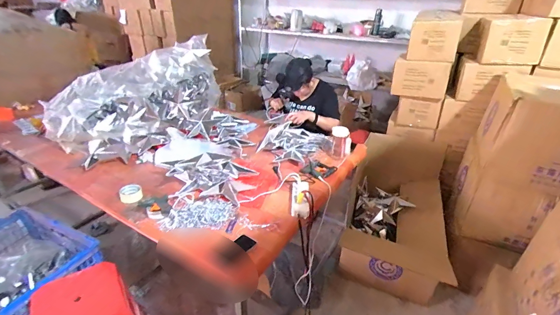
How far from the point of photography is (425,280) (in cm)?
158.8

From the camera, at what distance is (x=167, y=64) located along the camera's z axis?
5.699ft

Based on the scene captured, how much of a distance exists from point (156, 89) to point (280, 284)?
1.196 m

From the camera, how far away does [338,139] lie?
4.967 ft

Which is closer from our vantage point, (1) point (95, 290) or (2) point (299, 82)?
(1) point (95, 290)

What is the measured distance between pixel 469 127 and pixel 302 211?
1457 mm

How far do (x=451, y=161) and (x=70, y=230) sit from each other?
7.898ft

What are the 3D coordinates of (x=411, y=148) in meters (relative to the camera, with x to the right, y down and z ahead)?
(0.952, -0.064, 2.098)

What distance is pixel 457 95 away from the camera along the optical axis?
1.835 m

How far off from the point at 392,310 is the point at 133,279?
1.438 metres

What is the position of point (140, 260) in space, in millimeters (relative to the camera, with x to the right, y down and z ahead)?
(-790, 587, 1666)

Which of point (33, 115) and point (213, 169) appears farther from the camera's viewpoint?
point (33, 115)

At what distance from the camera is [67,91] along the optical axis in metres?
1.309

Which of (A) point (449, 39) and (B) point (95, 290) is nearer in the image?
(B) point (95, 290)

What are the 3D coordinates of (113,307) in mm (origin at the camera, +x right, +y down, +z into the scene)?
(-633, 570, 1116)

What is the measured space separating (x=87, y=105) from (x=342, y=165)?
1241 mm

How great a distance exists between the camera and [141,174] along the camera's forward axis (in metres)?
1.356

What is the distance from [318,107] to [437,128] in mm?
832

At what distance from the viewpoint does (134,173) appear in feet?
4.482

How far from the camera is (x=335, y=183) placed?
1.412 meters

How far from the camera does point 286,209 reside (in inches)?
45.91

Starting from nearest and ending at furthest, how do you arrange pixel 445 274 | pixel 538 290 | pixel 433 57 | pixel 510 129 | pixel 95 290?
pixel 538 290, pixel 95 290, pixel 510 129, pixel 445 274, pixel 433 57

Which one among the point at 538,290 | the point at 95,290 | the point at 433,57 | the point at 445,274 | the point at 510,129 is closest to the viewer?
the point at 538,290
